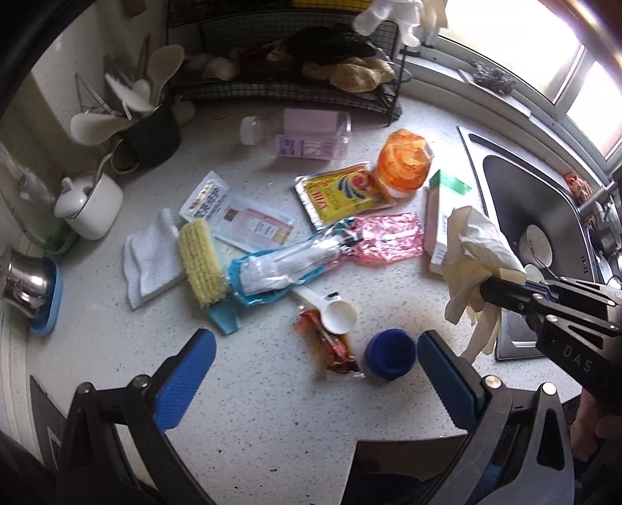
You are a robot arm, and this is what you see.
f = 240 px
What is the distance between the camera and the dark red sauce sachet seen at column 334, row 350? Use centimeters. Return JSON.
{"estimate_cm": 18.0}
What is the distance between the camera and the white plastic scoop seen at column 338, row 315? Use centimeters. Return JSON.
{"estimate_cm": 19.6}
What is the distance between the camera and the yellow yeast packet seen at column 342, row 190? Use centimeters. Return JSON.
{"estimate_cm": 25.4}
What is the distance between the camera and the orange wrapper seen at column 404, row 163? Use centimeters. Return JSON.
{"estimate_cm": 22.1}
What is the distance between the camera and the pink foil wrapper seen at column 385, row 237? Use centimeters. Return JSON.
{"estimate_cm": 22.7}
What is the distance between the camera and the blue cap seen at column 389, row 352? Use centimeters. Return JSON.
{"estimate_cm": 18.0}
